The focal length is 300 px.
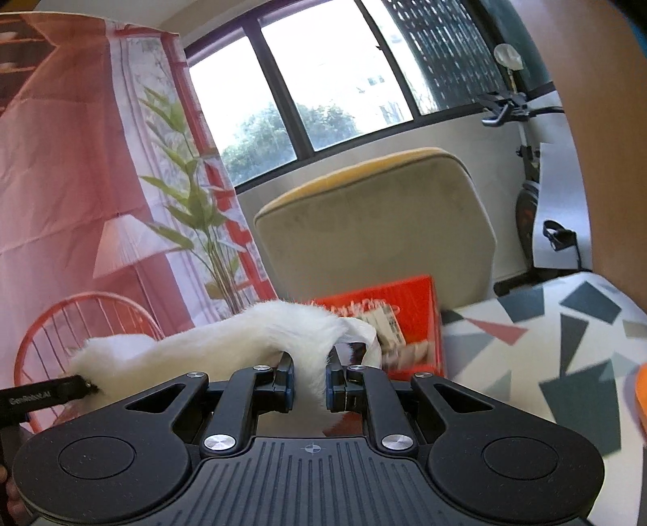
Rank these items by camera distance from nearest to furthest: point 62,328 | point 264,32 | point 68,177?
point 62,328, point 68,177, point 264,32

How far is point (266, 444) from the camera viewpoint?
57mm

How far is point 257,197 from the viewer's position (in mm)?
1822

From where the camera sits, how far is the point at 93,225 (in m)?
0.549

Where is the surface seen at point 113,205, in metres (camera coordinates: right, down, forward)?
(-0.474, -0.188, 0.604)

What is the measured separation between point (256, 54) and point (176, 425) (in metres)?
2.257

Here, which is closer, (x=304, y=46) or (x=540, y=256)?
(x=540, y=256)

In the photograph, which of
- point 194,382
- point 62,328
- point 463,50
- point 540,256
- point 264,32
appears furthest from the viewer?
point 264,32

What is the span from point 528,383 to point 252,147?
2001 mm

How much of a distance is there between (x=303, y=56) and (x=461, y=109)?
1.067 meters

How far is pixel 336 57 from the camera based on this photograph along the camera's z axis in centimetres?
154.0

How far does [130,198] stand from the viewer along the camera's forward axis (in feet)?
2.140

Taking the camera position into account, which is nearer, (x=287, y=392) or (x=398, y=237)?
(x=287, y=392)

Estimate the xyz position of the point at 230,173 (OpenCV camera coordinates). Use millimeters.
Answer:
(-550, -764, 1965)

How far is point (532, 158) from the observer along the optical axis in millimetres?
1008

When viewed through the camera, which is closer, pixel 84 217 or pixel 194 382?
pixel 194 382

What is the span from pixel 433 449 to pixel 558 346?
427 millimetres

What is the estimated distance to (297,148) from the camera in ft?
5.892

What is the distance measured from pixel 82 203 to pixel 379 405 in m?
0.732

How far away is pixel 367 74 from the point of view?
153.9 centimetres

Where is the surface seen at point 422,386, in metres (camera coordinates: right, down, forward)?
(0.033, 0.030, 0.080)

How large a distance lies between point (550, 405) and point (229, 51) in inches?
96.68

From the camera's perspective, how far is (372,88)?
5.137 ft
